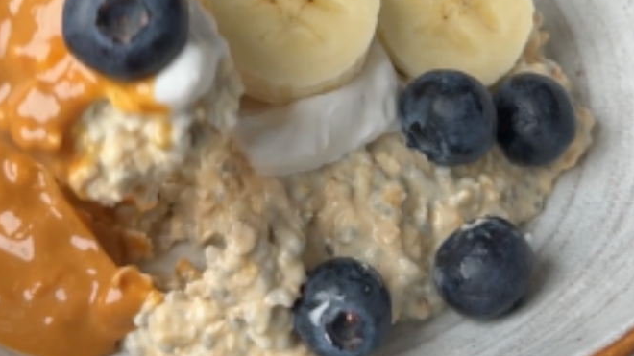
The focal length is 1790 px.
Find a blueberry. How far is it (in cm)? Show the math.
Location: (126, 19)
Opposite edges: (63, 27), (187, 11)
Apparent span = √((187 − 63)² + (27 − 11)²) = 125 px
Real span ≈ 1.8 cm
Depth = focal length × real span / apparent span = 1790 × 1.8 / 125 = 25.8 cm
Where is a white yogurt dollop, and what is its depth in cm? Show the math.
Location: (322, 122)
Opposite edges: (247, 156), (397, 87)
Apparent span = √((397 − 247)² + (156 − 87)²) = 165 px
Real span ≈ 2.8 cm
Depth = focal length × real span / apparent span = 1790 × 2.8 / 165 = 30.4 cm
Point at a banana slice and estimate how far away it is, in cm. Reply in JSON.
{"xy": [291, 9], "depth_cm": 30.8}
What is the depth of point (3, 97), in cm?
27.4
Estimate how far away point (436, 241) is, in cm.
30.2
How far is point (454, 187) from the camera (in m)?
0.303
